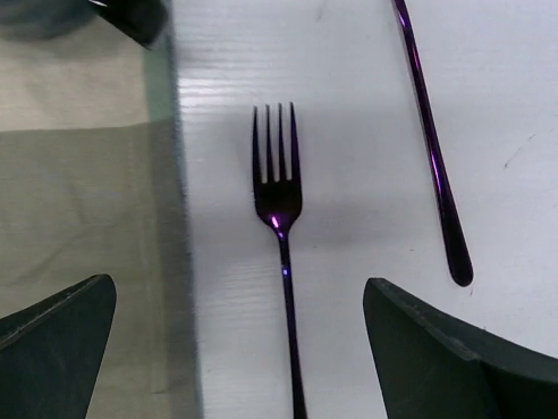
Which is closest to the camera between the grey-green patchwork placemat at <33, 183> and the spot at pixel <513, 227>? -> grey-green patchwork placemat at <33, 183>
Given the spot at pixel <69, 97> and the spot at pixel <496, 191>, return the one closer to the camera. -> spot at pixel <69, 97>
If I'm looking through this camera, how far away is the purple fork at <278, 189>? Report lengths in mm. -> 212
Could you estimate how far the matching purple spoon at <425, 103> is from the camera? Report lengths in mm. -> 215
